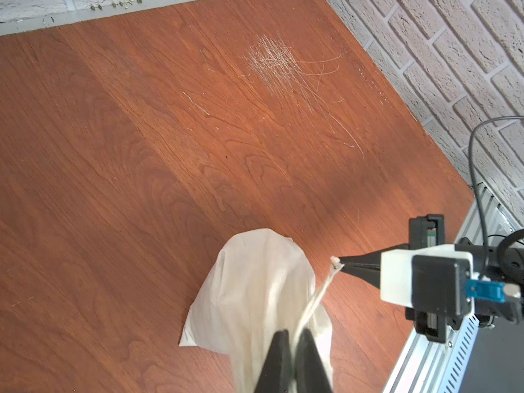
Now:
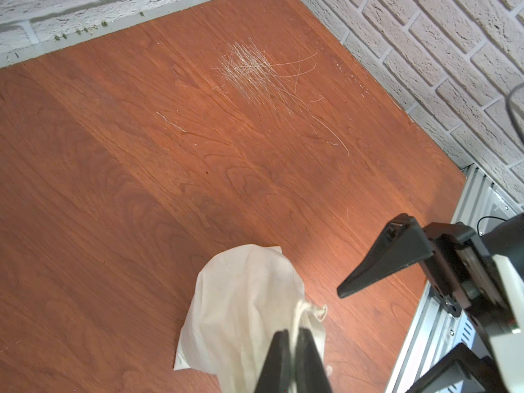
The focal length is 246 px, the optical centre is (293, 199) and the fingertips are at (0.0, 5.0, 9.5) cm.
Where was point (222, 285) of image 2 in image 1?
[240, 266]
